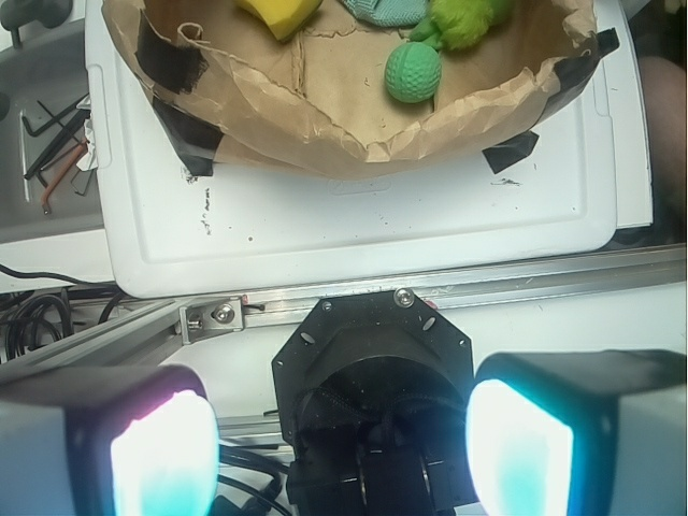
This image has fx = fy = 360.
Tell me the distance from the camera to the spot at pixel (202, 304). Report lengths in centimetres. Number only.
28.2
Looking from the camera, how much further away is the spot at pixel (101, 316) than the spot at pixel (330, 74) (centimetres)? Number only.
5.6
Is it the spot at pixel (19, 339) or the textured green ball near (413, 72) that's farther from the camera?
spot at pixel (19, 339)
